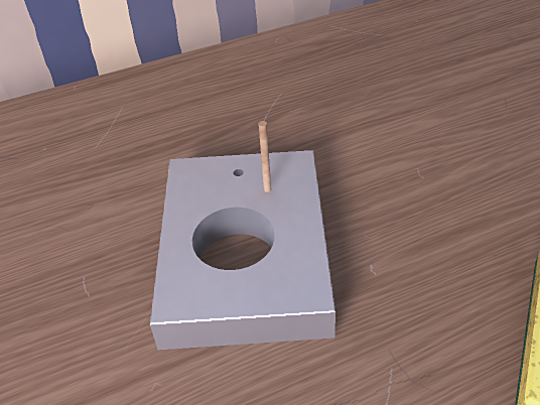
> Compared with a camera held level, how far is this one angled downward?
46 deg
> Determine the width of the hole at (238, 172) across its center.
0.6 cm
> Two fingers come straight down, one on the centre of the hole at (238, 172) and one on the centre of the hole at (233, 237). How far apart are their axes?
4.7 cm
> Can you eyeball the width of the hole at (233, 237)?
4.1 cm
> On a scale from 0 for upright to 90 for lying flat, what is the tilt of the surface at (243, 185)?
90 deg
